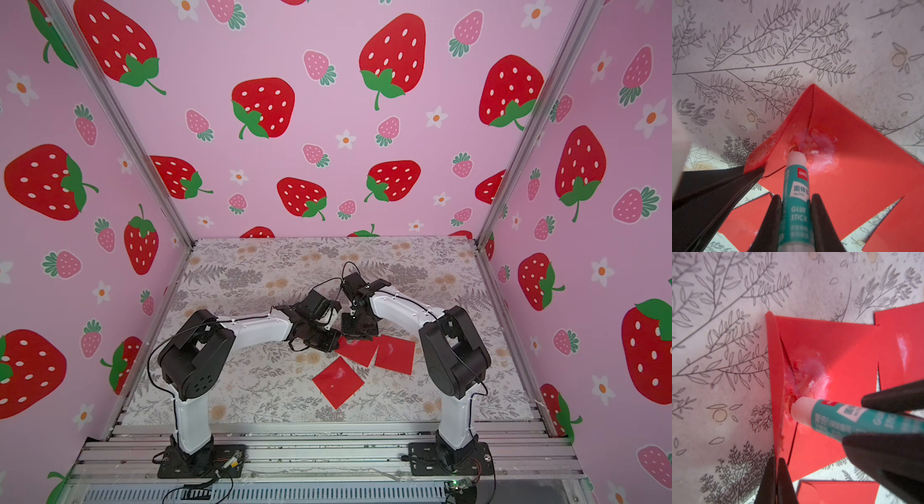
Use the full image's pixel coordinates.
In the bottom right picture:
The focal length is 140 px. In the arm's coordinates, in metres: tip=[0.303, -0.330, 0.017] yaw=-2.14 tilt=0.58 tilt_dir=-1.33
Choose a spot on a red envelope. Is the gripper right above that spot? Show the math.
Red envelope: at (834, 350)
Spot straight below the gripper: (780, 462)
Gap right in the picture: about 0.042 m
Gap up in the picture: about 0.072 m
Picture right, in the arm's axes = (cos(yaw), sin(yaw)) = (cos(-2.14), sin(-2.14)) = (-0.539, -0.842)
Picture up, in the arm's axes = (-sin(yaw), cos(yaw)) = (0.842, -0.539)
Move = gap right * picture right + gap up * picture up = 0.042 * (-0.539, -0.842) + 0.072 * (0.842, -0.539) = (0.038, -0.074) m
Target = tip + move = (0.303, -0.330) + (0.038, -0.074) = (0.341, -0.404) m
Length of the move = sqrt(0.038^2 + (-0.074)^2) = 0.083 m
Lined up (within 0.02 m)? 0.083 >= 0.02, so no
